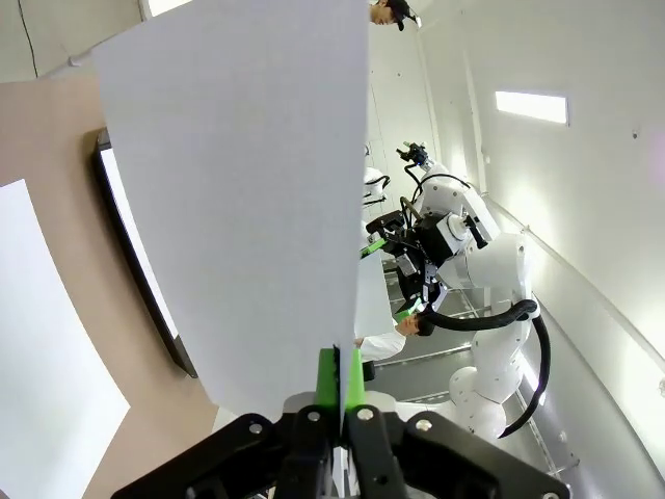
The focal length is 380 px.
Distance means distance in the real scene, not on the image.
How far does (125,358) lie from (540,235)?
3516 mm

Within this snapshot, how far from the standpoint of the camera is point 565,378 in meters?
2.808

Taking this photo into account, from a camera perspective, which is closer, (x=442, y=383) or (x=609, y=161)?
(x=609, y=161)

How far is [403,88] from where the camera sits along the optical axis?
4911 mm

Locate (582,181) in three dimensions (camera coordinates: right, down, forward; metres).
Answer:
(1.868, -0.549, 2.333)

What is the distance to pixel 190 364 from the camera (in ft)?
1.762

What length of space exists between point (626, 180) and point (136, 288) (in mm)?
2599

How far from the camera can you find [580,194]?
7.894ft

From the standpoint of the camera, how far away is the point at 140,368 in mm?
440

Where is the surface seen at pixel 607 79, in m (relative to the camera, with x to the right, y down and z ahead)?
(1.766, -1.126, 1.751)

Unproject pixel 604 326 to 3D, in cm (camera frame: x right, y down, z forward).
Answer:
(196.8, 52.0, 218.0)

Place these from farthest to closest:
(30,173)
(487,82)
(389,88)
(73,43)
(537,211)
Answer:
(389,88) > (487,82) > (537,211) > (73,43) > (30,173)

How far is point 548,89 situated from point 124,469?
3299 mm

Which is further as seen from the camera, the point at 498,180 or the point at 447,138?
the point at 447,138

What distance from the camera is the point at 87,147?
0.395 meters

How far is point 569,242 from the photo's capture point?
8.736 feet

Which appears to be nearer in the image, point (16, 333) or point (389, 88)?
point (16, 333)

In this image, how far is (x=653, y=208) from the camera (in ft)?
5.357

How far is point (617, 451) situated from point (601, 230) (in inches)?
67.32

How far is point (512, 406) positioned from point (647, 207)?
2901mm

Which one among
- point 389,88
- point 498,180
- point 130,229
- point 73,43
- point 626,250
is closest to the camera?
point 130,229

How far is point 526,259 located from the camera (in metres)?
0.587

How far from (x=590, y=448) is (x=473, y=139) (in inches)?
141.08
